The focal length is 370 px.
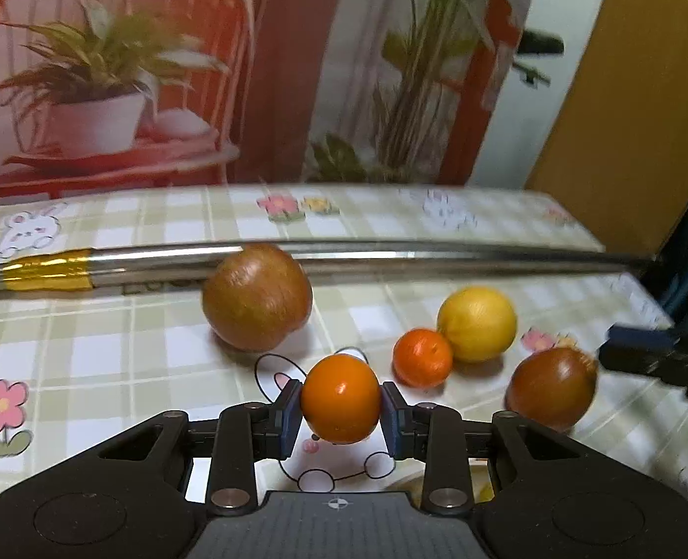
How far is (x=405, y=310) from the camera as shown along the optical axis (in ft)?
0.941

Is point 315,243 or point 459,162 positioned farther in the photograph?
point 459,162

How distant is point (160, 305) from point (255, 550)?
0.223 m

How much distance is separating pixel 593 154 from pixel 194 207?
0.645 metres

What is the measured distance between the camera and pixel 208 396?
195mm

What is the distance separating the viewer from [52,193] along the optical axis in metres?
0.418

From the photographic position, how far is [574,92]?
1.653ft

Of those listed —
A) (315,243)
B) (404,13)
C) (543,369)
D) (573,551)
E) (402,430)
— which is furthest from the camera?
(404,13)

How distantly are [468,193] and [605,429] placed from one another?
37.1 cm

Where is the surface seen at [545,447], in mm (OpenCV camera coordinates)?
(51, 41, 76)

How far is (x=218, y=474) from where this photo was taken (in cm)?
6.5

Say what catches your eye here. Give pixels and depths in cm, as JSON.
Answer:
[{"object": "tabletop", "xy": [99, 344], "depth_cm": 19.8}, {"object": "long metal pole", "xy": [395, 257], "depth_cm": 30.1}]

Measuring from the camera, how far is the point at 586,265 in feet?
1.331

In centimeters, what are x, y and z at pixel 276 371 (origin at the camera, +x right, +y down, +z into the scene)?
(-4.2, 5.6, 22.0)

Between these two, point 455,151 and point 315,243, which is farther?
point 455,151

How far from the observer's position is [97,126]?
0.400 metres

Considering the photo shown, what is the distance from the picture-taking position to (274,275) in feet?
0.668

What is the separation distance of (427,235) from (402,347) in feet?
0.621
